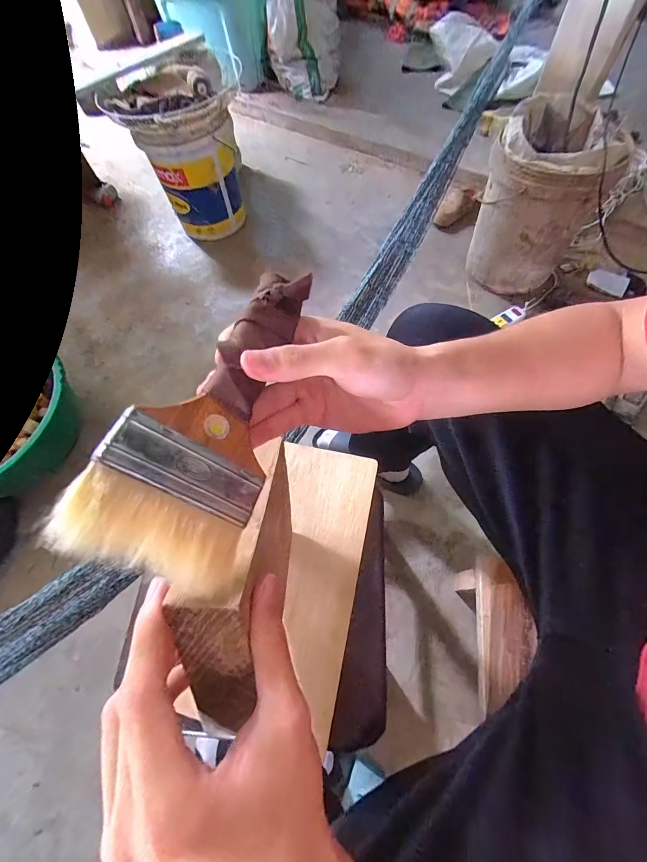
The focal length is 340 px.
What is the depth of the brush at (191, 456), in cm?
18.7
